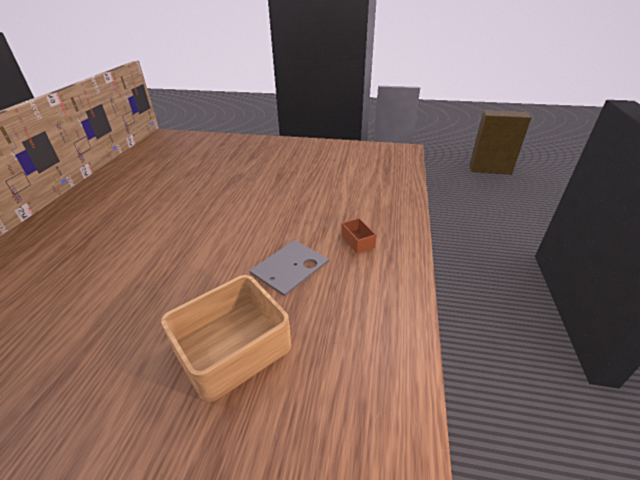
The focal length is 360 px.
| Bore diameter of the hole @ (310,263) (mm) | 31 |
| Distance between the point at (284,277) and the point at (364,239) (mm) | 199 |
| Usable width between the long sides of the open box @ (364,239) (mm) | 45 |
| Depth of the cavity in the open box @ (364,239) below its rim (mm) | 36 |
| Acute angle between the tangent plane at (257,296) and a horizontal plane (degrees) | 89 |
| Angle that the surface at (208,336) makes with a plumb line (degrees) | 90 |
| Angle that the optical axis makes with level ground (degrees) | 38 |
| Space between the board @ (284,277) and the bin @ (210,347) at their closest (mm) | 49 |
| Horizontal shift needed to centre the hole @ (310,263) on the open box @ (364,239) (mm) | 141 |
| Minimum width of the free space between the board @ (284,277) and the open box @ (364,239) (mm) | 69 |
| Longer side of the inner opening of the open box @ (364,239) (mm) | 72 |
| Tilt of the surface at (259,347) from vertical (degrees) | 1 |
